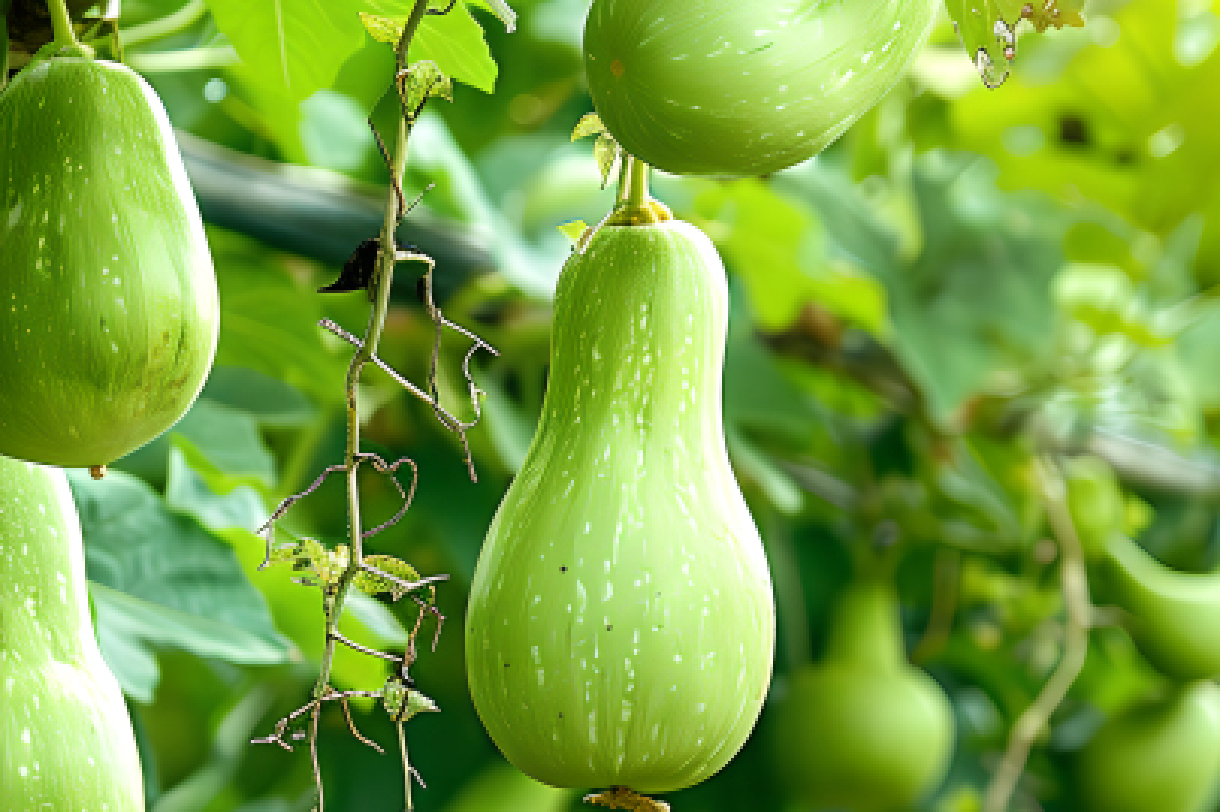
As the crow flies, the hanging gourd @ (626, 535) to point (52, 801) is 28 centimeters.
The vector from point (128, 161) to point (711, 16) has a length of 25 centimeters.
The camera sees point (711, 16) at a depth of 82 centimeters.
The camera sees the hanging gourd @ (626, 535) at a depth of 87 centimeters.
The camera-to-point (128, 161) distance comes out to 86 centimeters.
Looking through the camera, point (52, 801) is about 91 centimeters away.
